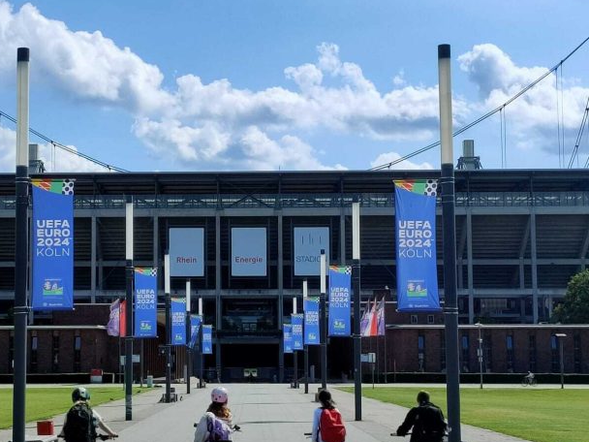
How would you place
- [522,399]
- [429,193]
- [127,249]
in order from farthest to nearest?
[522,399], [127,249], [429,193]

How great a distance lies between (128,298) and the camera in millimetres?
36682

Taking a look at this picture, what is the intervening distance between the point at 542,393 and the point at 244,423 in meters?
38.6

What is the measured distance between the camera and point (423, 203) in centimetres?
2656

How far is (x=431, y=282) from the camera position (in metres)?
26.7

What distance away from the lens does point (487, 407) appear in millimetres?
49367

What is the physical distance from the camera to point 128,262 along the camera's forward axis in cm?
3514

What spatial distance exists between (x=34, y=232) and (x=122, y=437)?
8196 mm

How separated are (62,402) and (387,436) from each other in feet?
79.9

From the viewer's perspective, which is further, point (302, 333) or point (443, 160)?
point (302, 333)

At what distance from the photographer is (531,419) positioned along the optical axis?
3999cm

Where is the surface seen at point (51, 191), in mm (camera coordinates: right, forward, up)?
(-5611, 23537, 684)

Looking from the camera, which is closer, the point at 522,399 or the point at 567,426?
the point at 567,426

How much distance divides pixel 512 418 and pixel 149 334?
15269 millimetres

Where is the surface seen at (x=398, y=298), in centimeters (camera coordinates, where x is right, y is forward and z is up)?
(267, 2684, -199)

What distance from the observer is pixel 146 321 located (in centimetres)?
4470

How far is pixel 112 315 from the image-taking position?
6236 cm

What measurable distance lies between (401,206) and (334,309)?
22.2 meters

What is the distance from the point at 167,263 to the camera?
53.6 metres

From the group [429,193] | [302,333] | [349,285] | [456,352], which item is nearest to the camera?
[456,352]

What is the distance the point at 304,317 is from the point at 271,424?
28560 millimetres

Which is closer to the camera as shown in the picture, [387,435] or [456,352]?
[456,352]

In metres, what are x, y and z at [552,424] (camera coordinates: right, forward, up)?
(9.08, 37.18, -7.17)
